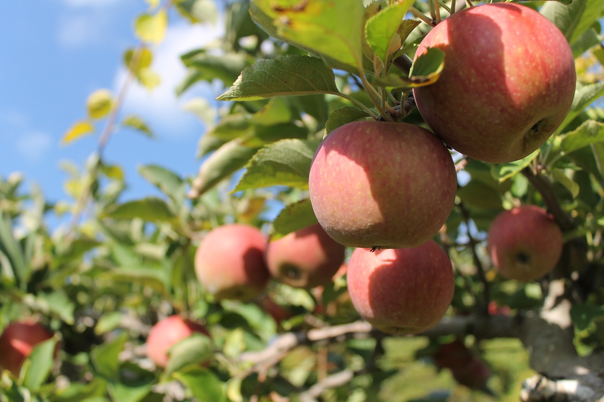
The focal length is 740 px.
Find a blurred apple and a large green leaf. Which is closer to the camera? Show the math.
Blurred apple: at (305, 258), depth ≈ 68.3 cm
Large green leaf: at (282, 79), depth ≈ 40.2 cm
Comparison: 40.2 < 68.3
Closer: large green leaf
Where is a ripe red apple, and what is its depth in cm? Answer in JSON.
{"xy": [382, 184], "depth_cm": 37.8}
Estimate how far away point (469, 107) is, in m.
0.36
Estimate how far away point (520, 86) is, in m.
0.36
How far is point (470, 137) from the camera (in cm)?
37.2
